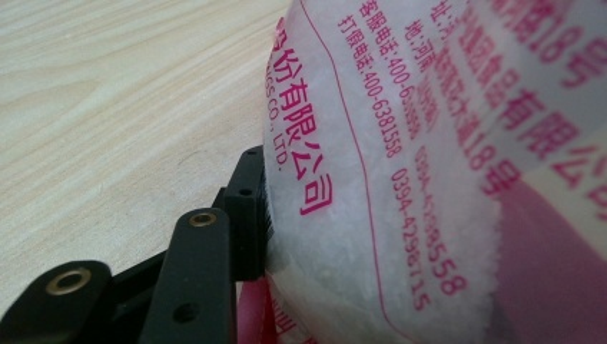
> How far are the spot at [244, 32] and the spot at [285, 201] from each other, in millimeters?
about 119 mm
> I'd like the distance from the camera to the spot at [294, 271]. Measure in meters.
about 0.069 m
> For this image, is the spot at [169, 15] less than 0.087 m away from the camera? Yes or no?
no
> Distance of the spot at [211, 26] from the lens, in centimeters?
about 16.0 cm
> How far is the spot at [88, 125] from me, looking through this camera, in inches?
about 4.9 in
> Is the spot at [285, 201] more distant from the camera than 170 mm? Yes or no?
no
